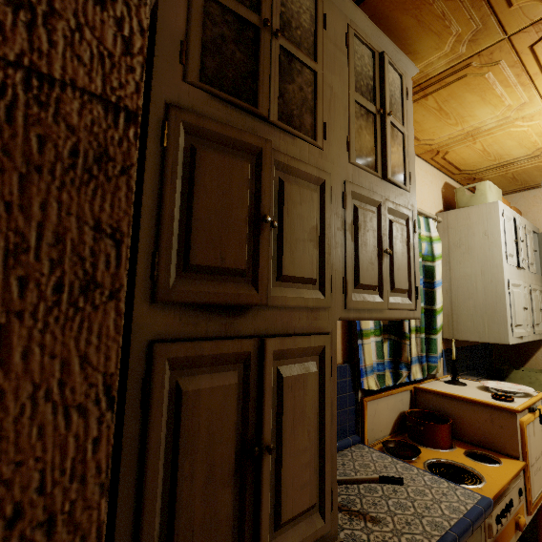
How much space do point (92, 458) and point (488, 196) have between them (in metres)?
3.21

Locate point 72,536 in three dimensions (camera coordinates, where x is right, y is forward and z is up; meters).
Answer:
(-0.27, 0.40, -0.36)

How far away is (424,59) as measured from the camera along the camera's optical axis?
1.66 meters

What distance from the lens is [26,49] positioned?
0.40 metres

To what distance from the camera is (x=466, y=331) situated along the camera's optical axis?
2602mm

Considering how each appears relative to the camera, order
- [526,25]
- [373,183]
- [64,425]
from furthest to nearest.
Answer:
[526,25] → [373,183] → [64,425]

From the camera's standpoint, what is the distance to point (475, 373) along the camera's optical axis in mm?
3152

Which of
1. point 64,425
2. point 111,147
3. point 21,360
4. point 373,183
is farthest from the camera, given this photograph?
point 373,183

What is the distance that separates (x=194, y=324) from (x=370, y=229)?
81 centimetres

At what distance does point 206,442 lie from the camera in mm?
714

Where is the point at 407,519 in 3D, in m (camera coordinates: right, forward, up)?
(0.51, 1.18, -0.93)

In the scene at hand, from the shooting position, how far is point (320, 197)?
1066mm

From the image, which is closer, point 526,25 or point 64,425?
point 64,425

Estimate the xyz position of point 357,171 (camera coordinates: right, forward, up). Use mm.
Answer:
(338, 1216, 395)

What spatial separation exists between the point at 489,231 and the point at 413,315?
5.46 feet

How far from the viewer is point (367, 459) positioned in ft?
5.34

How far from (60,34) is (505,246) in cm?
299

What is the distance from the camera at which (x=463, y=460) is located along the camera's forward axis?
1757mm

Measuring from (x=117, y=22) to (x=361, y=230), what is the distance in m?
0.95

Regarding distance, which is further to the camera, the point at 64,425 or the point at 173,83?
the point at 173,83

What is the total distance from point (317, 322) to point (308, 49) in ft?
3.17

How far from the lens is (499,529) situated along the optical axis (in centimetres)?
146

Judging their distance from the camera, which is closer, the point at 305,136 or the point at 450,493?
the point at 305,136
